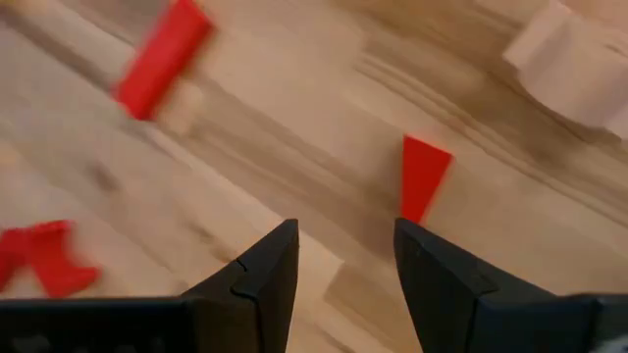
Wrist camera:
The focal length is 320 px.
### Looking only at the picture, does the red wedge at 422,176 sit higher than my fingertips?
Yes.

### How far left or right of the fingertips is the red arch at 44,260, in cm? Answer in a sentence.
Relative to the jaws, the side-to-side position of the red arch at 44,260 is 24.5 cm to the left.

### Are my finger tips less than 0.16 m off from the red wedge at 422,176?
yes

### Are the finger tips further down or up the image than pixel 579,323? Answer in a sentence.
The finger tips are further up in the image.

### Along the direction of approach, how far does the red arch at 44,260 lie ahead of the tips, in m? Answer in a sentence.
Depth-wise, along the approach, the red arch at 44,260 lies in front of the fingers by 0.130 m.

